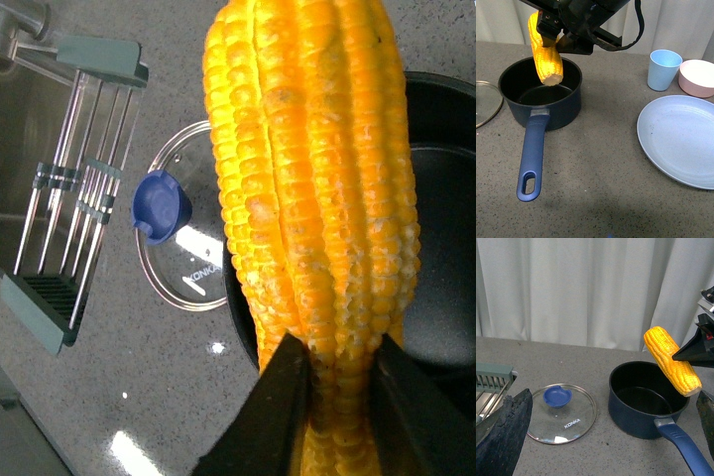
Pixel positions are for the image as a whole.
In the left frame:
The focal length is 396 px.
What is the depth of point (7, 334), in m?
0.568
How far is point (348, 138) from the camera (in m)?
0.084
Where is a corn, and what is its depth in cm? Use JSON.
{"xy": [316, 198], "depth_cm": 8.5}
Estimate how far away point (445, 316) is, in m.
0.232
